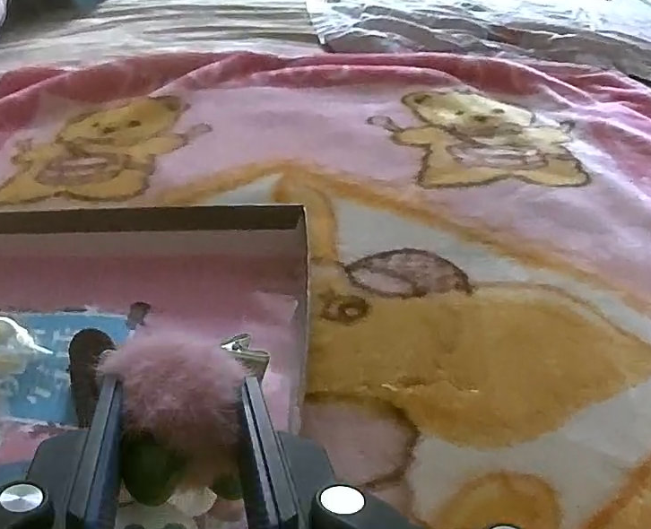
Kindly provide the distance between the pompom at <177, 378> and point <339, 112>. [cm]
46.2 cm

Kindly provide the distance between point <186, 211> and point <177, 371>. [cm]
24.0 cm

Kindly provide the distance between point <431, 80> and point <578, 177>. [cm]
22.7 cm

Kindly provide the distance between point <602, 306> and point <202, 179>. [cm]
32.1 cm

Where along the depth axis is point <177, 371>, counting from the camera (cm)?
12.1 cm

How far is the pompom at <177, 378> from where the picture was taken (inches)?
4.7 in

